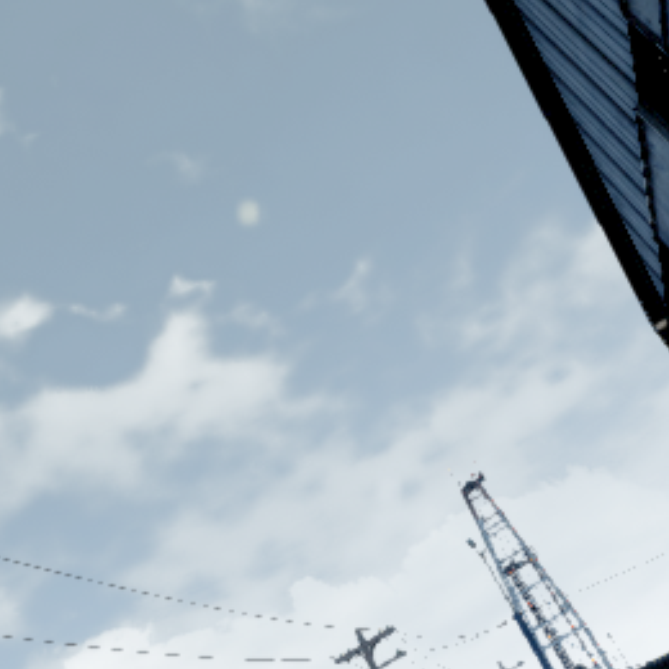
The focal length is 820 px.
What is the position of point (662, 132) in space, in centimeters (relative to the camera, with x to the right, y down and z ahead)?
(543, -337, 1388)

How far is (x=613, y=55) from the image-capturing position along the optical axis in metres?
14.3

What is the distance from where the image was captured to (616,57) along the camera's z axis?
46.7 feet

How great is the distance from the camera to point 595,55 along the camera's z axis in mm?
15058

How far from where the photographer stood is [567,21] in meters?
15.3

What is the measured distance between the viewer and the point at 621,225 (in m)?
20.6

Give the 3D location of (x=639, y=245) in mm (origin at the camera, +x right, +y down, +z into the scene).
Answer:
(7477, -2204, 20546)

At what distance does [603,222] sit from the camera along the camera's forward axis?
831 inches

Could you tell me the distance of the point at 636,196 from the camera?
18184 mm

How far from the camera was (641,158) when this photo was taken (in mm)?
15488

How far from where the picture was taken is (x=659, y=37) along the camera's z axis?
11.8 meters
